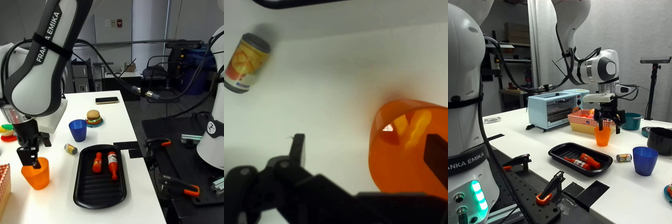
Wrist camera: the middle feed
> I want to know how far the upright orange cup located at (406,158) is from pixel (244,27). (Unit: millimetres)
202 millimetres
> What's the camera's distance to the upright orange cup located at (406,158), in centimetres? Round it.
23 centimetres
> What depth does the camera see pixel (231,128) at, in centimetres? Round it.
24 centimetres
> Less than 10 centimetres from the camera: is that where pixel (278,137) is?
no
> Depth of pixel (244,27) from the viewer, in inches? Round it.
8 inches
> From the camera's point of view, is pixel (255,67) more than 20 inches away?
no
